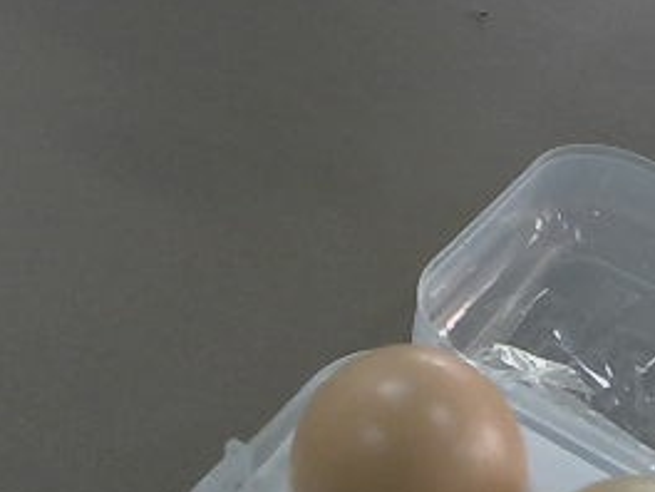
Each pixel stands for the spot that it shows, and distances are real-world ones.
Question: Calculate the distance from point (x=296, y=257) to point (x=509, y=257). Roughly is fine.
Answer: Best guess: 6 cm.

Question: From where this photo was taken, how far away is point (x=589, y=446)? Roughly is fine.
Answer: Point (x=589, y=446) sits about 22 cm away.

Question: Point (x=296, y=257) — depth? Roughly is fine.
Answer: It's roughly 30 cm from the lens.

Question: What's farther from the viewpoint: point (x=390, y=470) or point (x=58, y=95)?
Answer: Point (x=58, y=95) lies farther out.

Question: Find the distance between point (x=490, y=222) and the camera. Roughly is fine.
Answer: Roughly 28 cm from the viewpoint.

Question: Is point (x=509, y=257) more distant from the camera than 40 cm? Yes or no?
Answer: no

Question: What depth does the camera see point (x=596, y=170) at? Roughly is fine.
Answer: About 30 cm from the camera.

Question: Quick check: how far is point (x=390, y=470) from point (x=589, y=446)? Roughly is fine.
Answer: Best guess: 5 cm.

